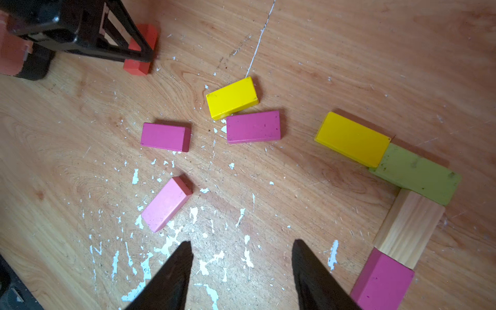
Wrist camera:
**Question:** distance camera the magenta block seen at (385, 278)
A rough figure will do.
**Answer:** 16 centimeters.

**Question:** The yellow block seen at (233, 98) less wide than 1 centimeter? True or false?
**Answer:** False.

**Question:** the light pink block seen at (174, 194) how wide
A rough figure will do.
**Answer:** 3 centimeters.

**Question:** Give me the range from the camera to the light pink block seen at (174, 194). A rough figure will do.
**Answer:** 21 centimeters.

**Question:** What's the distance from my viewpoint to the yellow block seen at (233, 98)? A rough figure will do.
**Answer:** 21 centimeters.

